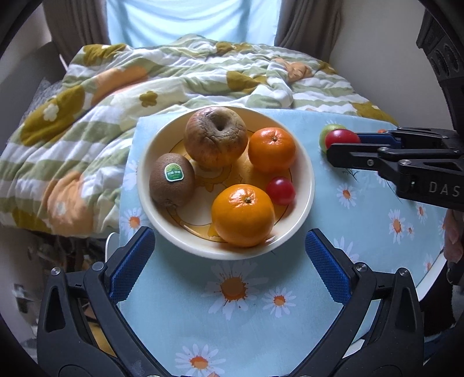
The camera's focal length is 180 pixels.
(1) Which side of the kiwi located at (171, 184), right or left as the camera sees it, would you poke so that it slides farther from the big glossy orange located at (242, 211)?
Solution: right
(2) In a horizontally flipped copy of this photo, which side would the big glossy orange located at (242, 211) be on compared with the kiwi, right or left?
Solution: left
